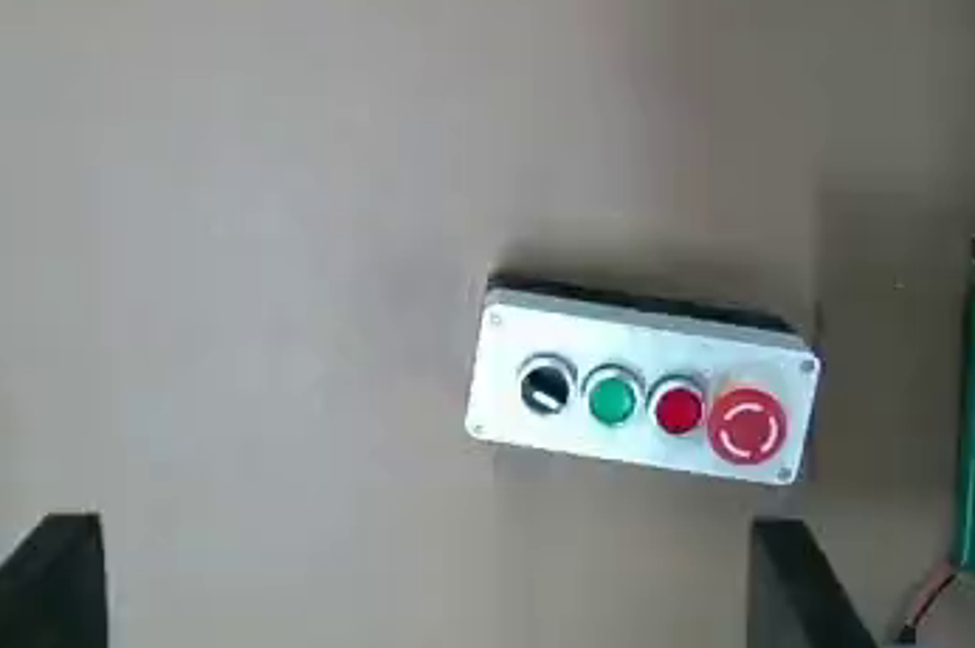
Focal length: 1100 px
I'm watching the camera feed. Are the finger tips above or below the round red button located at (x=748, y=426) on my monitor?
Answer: below
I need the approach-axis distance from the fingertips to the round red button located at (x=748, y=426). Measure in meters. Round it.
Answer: 0.36
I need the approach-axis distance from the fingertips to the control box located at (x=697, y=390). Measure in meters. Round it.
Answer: 0.38
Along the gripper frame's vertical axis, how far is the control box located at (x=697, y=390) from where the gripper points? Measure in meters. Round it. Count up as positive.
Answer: -0.10
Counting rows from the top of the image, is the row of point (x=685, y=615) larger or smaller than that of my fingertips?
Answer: larger
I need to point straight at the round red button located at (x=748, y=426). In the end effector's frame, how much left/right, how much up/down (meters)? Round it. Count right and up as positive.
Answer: +0.13, -0.11
